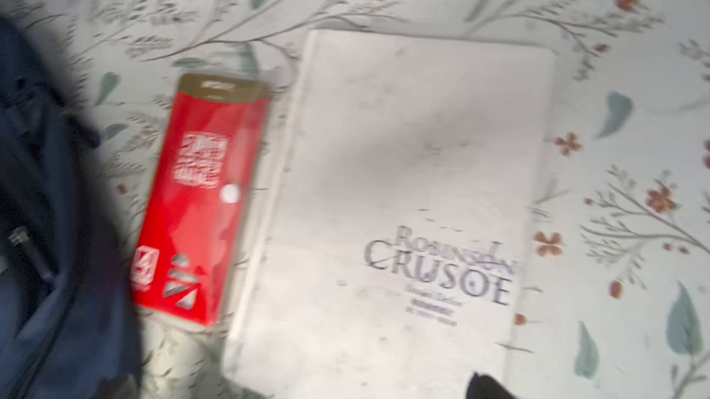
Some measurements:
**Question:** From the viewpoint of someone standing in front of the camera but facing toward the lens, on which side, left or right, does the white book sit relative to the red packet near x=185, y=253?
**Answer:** Left.

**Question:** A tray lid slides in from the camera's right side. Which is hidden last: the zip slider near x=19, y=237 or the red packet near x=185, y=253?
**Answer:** The zip slider.

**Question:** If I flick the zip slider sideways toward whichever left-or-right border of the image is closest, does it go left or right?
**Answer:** Left.

